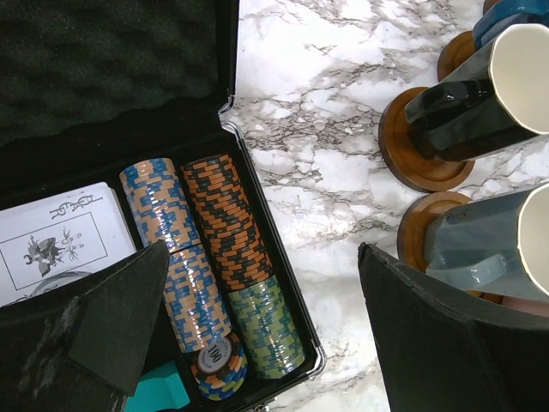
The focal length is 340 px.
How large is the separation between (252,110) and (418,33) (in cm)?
21.4

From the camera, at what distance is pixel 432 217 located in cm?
32.3

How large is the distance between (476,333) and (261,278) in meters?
0.187

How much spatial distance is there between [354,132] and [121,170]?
0.214 metres

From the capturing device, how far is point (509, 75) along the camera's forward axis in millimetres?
235

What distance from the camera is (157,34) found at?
0.192m

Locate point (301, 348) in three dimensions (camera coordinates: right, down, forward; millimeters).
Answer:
(18, 102, 248)

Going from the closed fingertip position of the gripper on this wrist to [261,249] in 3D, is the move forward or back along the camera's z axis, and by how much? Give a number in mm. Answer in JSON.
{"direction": "forward", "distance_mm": 101}

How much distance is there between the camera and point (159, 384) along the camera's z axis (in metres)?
0.230

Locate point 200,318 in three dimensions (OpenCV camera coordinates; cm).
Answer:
(-5.2, 7.4, 22.7)

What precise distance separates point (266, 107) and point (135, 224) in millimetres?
156

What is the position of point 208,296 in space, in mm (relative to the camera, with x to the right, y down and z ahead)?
(-47, 60, 233)

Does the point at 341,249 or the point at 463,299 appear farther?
the point at 341,249

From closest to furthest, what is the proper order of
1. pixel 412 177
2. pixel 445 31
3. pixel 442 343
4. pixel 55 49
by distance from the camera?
1. pixel 442 343
2. pixel 55 49
3. pixel 412 177
4. pixel 445 31

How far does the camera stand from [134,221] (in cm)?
24.6

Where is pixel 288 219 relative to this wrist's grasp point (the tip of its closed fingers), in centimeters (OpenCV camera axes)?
(1.7, -1.1, 15.2)

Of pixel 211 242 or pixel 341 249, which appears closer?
pixel 211 242

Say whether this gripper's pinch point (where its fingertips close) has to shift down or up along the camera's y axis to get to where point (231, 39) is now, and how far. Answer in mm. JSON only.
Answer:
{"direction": "up", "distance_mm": 121}

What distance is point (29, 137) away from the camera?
21.8 centimetres

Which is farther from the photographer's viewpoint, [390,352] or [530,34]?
[530,34]

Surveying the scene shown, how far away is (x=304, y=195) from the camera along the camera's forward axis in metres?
0.308

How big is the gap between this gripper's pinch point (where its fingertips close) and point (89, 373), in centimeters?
7.9

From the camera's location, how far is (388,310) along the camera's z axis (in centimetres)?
11.2

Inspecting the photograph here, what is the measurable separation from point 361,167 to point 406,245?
85 millimetres

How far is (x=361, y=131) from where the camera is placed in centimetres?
33.1

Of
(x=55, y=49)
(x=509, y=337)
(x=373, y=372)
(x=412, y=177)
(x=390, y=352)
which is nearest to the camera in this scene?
(x=509, y=337)

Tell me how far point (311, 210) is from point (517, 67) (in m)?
0.189
